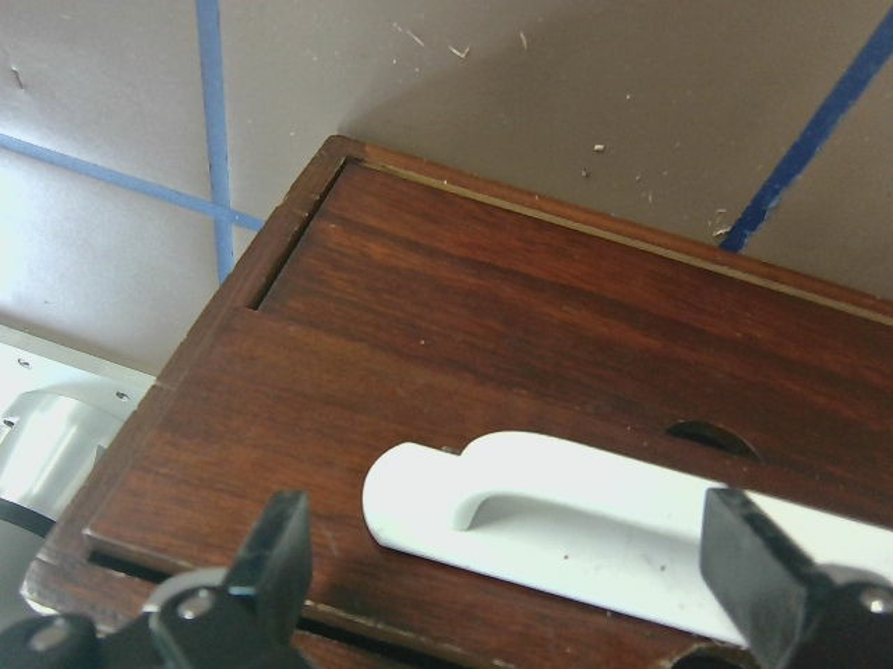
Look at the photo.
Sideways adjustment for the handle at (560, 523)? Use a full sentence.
The horizontal offset in the image from the tool tip to the handle at (560, 523) is 1.4 centimeters to the right.
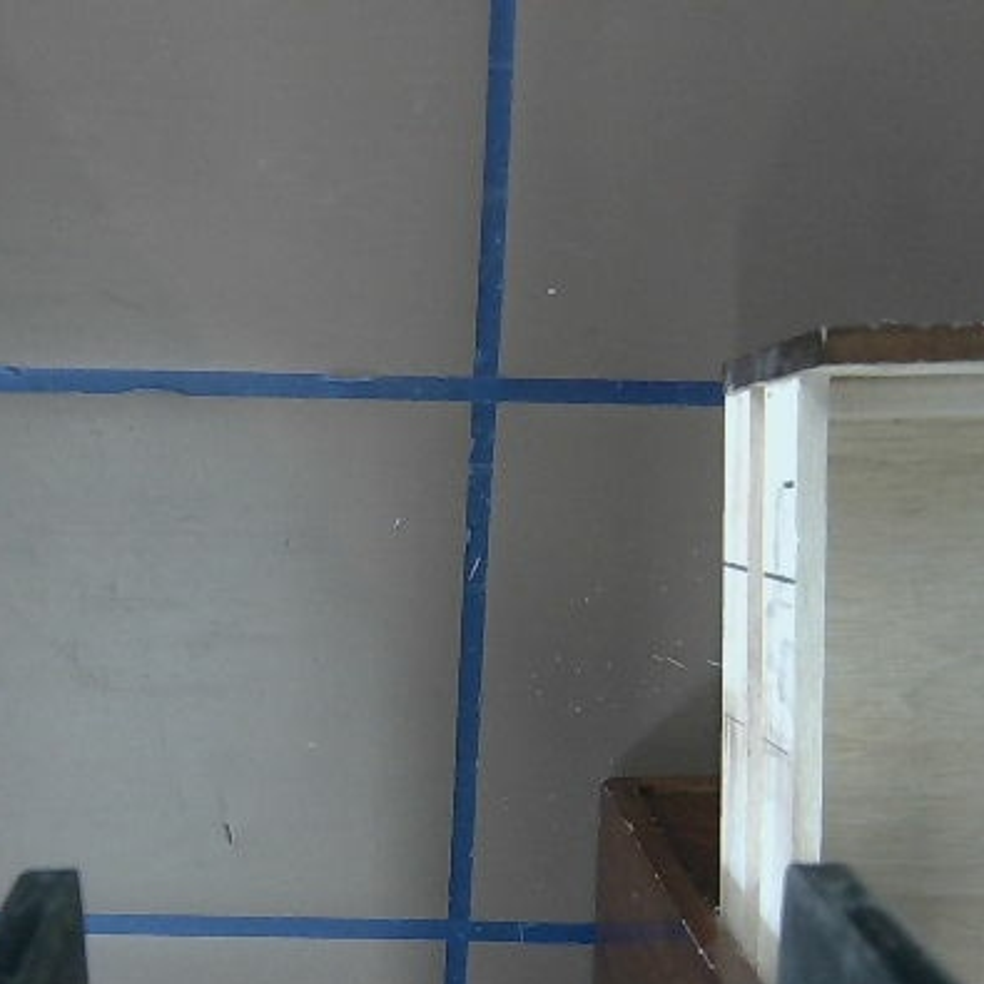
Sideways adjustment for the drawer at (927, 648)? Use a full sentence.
The horizontal offset in the image from the tool tip to the drawer at (927, 648) is 16.8 centimeters to the right.
